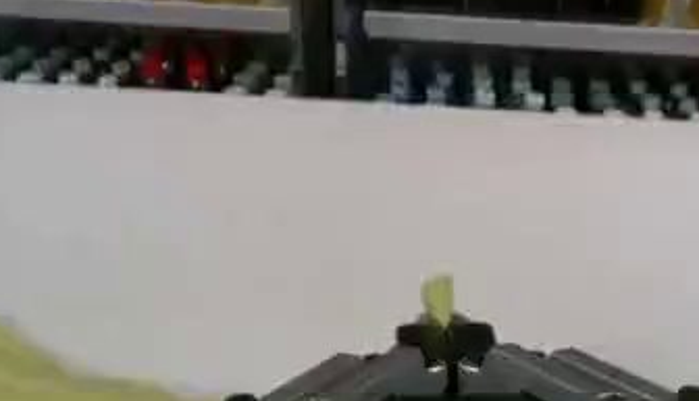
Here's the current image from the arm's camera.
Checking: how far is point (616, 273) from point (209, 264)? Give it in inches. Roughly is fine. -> 9 inches.
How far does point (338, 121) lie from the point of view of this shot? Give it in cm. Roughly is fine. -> 58 centimetres.
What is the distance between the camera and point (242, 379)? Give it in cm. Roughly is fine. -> 33 centimetres.
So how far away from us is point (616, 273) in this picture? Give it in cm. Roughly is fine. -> 40 centimetres.
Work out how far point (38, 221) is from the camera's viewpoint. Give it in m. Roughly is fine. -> 0.46 metres.
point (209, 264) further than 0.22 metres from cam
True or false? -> True.
